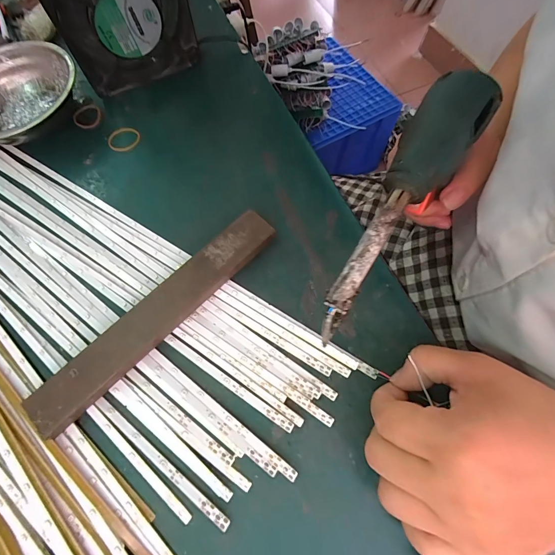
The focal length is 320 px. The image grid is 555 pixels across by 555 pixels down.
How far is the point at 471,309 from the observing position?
0.259m

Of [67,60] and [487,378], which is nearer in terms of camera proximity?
[487,378]

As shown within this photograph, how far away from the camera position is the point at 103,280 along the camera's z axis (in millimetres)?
252

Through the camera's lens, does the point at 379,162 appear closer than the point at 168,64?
No

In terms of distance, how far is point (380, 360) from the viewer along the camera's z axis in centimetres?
23.6

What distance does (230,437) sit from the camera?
217mm

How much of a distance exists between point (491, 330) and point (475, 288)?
34 mm

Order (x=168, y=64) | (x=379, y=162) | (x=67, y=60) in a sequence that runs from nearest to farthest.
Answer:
1. (x=67, y=60)
2. (x=168, y=64)
3. (x=379, y=162)

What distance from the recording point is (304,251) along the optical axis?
0.878ft

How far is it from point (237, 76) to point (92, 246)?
0.773ft

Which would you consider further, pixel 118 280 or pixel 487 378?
pixel 118 280

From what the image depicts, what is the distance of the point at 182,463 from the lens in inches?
8.33

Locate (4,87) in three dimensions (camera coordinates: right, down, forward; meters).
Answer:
(-0.292, -0.203, 0.306)

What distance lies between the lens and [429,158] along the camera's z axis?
19.0cm

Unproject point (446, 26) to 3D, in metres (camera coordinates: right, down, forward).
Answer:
(0.669, -1.007, 1.246)

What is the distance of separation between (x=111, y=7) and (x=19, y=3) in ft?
0.741

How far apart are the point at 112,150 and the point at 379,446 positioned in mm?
329

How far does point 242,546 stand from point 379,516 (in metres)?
0.083

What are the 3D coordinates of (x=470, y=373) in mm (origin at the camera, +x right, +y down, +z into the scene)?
(106, 52, 190)

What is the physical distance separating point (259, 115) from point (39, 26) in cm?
28.2

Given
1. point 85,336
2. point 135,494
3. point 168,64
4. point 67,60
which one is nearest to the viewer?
point 135,494

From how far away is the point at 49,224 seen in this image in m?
0.267

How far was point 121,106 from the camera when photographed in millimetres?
318
